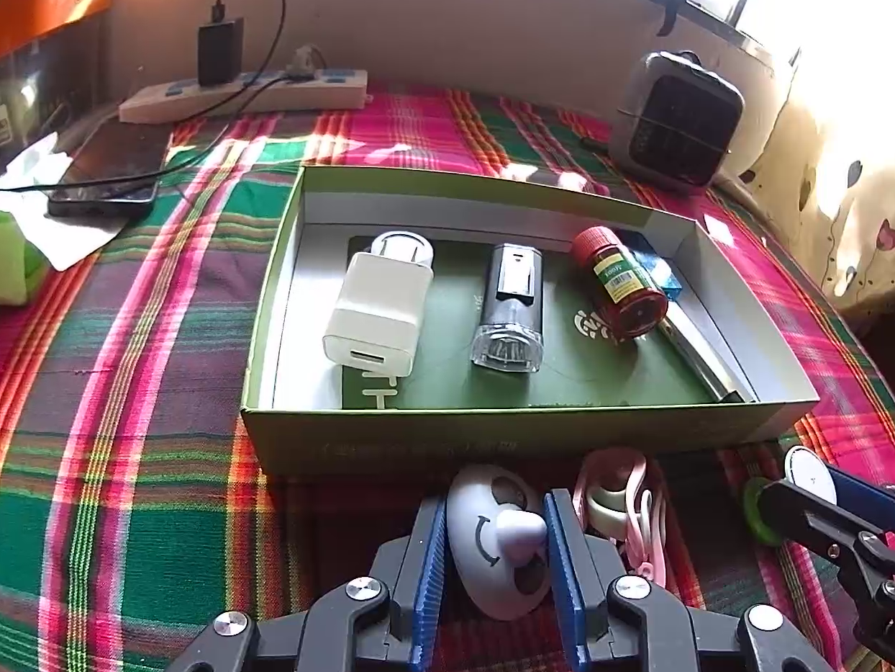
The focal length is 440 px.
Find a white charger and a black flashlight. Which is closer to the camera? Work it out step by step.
White charger: pixel (378, 314), depth ≈ 15.0 cm
Black flashlight: pixel (509, 307), depth ≈ 17.2 cm
Comparison: 15.0 < 17.2
Closer to the camera: white charger
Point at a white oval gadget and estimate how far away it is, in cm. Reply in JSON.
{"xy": [494, 539], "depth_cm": 10.9}
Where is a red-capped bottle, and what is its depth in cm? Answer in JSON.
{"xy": [619, 285], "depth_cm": 19.7}
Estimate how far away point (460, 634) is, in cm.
11.6
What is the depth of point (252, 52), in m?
0.348
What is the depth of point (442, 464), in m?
0.139
